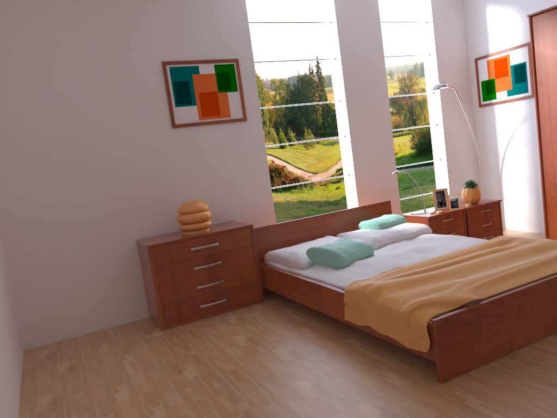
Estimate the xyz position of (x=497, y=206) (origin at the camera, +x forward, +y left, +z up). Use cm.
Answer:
(450, -204, 2)

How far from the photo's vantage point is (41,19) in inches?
133

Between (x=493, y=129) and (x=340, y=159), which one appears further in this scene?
(x=340, y=159)

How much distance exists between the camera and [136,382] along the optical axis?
2631mm

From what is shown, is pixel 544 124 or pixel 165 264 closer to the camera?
pixel 165 264

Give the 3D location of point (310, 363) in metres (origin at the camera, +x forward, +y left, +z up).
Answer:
(2.57, -0.17, -0.82)

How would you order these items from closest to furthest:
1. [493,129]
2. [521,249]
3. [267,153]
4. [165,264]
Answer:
1. [521,249]
2. [165,264]
3. [493,129]
4. [267,153]

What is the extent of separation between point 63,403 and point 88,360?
1.82ft

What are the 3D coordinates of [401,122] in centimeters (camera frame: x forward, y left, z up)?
(693, -177, 125)

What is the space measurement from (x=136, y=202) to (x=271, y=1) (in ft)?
12.9

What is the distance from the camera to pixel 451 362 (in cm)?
220

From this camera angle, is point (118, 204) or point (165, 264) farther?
point (118, 204)

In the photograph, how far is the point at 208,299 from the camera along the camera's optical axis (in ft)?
11.7

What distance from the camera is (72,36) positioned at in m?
3.47

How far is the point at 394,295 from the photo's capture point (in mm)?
2483

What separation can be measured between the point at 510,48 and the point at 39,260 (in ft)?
15.1

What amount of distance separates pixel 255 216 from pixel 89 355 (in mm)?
1699

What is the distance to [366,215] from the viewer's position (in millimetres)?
4380

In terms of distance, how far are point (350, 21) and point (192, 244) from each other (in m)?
2.61

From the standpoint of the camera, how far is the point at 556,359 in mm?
2251

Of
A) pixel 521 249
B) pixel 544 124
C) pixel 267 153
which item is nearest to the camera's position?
pixel 521 249

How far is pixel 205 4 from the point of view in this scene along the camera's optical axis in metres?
3.90

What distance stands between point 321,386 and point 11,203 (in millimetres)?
2466
